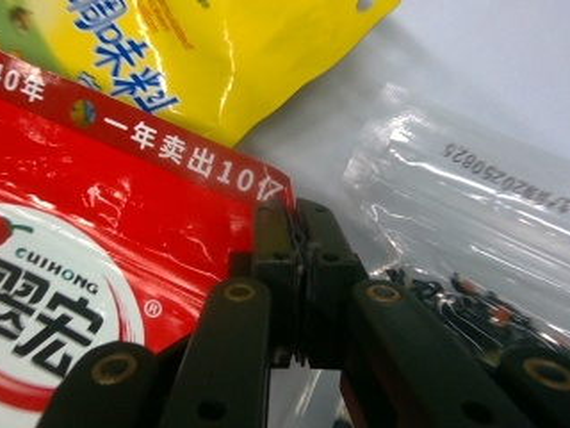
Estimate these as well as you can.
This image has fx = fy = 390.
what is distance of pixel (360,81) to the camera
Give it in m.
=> 0.153 metres
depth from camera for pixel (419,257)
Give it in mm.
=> 138 millimetres
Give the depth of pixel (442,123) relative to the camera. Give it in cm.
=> 14.9 centimetres
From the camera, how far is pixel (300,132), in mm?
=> 147 millimetres
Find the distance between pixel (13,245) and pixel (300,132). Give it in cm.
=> 10.2 centimetres
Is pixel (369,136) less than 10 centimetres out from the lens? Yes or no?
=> no
